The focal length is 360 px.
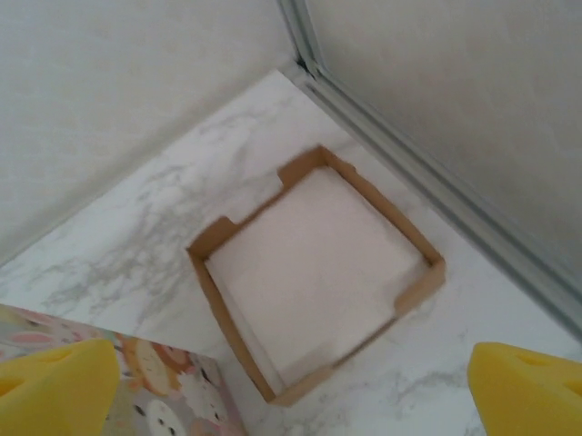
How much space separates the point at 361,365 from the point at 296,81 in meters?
0.457

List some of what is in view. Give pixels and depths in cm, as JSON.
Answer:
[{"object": "brown napkin tray", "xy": [318, 269], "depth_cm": 39.9}]

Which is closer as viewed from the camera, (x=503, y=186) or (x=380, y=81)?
(x=503, y=186)

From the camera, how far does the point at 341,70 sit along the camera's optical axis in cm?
57.9

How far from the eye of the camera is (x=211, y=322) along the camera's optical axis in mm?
431

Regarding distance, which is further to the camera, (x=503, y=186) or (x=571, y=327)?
(x=503, y=186)

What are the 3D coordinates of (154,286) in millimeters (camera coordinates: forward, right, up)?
(484, -185, -89)

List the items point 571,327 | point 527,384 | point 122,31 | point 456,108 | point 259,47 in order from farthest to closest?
point 259,47, point 122,31, point 456,108, point 571,327, point 527,384

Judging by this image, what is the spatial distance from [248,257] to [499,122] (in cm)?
30.1

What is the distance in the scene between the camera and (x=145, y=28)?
1.614ft

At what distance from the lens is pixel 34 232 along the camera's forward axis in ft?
2.025

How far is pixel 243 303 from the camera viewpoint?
0.410m

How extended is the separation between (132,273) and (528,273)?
1.604ft

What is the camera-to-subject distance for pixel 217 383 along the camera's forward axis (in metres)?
0.374

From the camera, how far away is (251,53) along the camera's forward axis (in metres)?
0.597

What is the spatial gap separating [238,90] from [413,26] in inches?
13.52

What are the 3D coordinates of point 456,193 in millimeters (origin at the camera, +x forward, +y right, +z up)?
(424, 198, 32)

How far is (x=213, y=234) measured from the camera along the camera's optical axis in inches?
17.24
